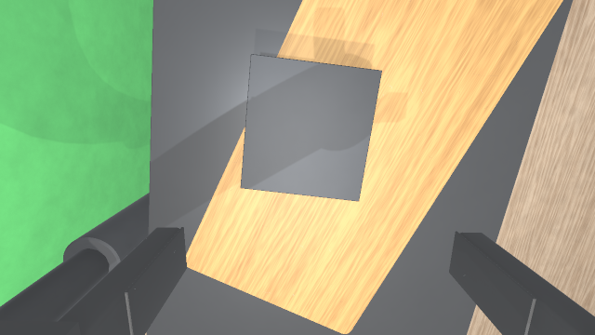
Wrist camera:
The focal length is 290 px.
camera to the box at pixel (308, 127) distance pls roughly 35.7 centimetres
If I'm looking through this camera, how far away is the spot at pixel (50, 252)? roughly 64.6 centimetres
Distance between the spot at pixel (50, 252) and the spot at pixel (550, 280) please roughly 205.4 centimetres
